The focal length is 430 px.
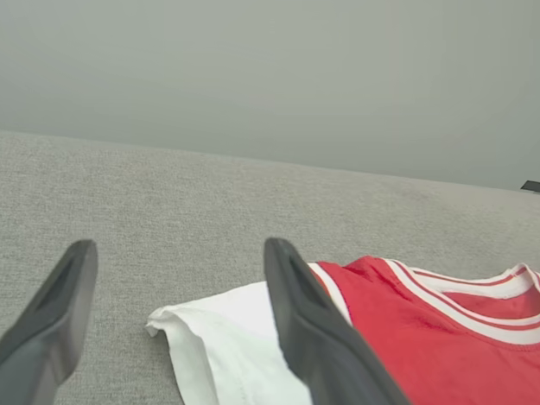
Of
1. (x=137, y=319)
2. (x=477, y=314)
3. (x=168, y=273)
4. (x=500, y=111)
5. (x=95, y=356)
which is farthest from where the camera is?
(x=500, y=111)

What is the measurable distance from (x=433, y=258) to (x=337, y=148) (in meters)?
0.387

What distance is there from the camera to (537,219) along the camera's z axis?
0.567 metres

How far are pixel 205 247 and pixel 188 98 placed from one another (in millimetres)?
385

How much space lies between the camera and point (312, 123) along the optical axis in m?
0.711

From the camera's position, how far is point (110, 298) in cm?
23.1

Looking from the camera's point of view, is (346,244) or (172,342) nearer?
(172,342)

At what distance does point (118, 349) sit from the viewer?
0.208 meters

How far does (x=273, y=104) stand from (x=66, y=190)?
42.6 cm

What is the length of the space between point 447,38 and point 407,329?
0.526 m

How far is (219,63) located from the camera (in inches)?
23.91

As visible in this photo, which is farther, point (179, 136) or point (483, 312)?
point (179, 136)

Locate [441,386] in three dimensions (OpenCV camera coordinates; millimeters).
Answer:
(96, 106, 265)

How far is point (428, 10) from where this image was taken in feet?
2.126

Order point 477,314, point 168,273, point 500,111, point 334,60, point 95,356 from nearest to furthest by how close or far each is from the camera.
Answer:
point 95,356 → point 168,273 → point 477,314 → point 334,60 → point 500,111

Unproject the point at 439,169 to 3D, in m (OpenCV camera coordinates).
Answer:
(0.291, -0.057, 0.841)

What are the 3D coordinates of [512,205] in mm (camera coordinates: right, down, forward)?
(286, 6, 587)

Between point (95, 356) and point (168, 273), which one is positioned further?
point (168, 273)

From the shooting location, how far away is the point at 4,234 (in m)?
0.241

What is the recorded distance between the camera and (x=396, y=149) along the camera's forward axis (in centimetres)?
78.7

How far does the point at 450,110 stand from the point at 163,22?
47.8 centimetres

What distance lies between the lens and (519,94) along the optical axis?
78.1 cm

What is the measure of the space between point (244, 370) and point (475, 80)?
67.5 cm
